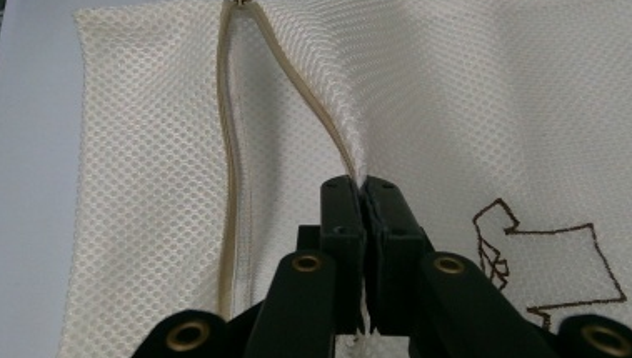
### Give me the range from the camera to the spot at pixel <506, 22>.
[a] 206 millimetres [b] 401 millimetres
[a]

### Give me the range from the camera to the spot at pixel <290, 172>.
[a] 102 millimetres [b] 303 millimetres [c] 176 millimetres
[c]

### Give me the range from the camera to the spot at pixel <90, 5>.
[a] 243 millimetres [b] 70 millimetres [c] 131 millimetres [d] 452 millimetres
[a]

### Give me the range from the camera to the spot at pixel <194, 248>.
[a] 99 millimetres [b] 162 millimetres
[b]

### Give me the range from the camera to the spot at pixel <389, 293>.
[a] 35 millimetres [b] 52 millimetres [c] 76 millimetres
[c]

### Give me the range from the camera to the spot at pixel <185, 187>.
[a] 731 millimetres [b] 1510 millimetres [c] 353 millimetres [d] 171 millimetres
[d]

